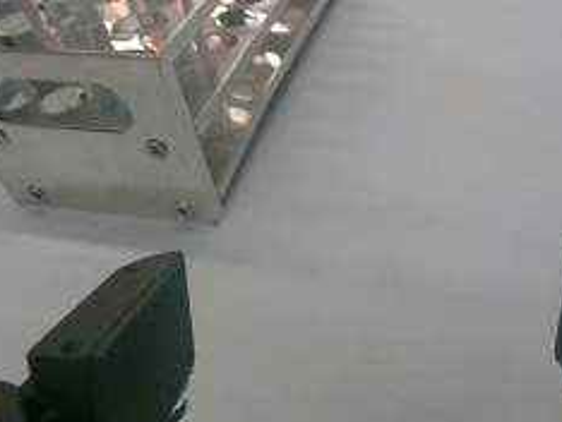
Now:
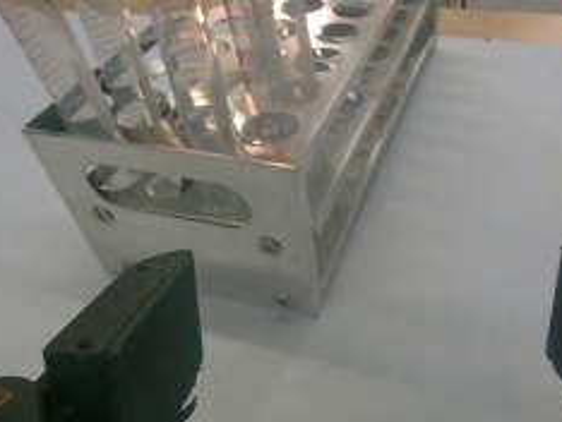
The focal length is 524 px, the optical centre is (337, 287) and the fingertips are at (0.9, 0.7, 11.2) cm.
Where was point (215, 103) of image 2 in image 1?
[87, 7]
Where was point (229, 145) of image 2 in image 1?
[98, 42]
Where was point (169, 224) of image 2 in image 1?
[60, 137]
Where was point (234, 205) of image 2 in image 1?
[121, 111]
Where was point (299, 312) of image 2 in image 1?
[200, 221]
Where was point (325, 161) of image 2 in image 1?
[212, 68]
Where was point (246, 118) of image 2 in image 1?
[117, 19]
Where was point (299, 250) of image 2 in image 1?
[184, 149]
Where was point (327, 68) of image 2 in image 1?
out of view
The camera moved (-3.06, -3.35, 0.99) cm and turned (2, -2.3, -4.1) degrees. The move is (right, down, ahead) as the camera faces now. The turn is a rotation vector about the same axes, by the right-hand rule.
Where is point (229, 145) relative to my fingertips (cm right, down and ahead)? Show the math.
In image 1: (98, 42)
Lens distortion: small
Without the rotation = (98, 42) rotated by (-2, 2.3, 4.1) degrees = (143, 53)
Shift in y = 53 − 145 = -92 px
Pixels from centre = 53 − 287 = -234 px
Depth = (focal length × move down − pixels from centre × move ahead) / shift = (524 × (-3.35) − (-234) × 0.99) / (-92) = (-1755.4 − (-231.66)) / (-92) = -1523.74 / (-92) = 16.6 cm
Right of the camera = (x − centre x) × depth / focal length = (229 − 337) × 16.6 / 524 = -3.4 cm
Down from the camera = (y − centre y) × depth / focal length = (145 − 287) × 16.6 / 524 = -4.5 cm
From the fingertips = (right, down, depth) − fingertips = (-3.4, -4.5, 16.6) − (0.9, 0.7, 11.2) = (-4.3, -5.2, 5.4) cm
Between the fingers? no
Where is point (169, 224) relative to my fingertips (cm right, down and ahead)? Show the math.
In image 1: (60, 137)
Lens distortion: small
Without the rotation = (60, 137) rotated by (-2, 2.3, 4.1) degrees = (99, 141)
Shift in y = 141 − 224 = -83 px
Pixels from centre = 141 − 287 = -146 px
Depth = (focal length × move down − pixels from centre × move ahead) / shift = (524 × (-3.35) − (-146) × 0.99) / (-83) = (-1755.4 − (-144.54)) / (-83) = -1610.86 / (-83) = 19.4 cm
Right of the camera = (x − centre x) × depth / focal length = (169 − 337) × 19.4 / 524 = -6.2 cm
Down from the camera = (y − centre y) × depth / focal length = (224 − 287) × 19.4 / 524 = -2.3 cm
From the fingertips = (right, down, depth) − fingertips = (-6.2, -2.3, 19.4) − (0.9, 0.7, 11.2) = (-7.1, -3.0, 8.2) cm
Between the fingers? no
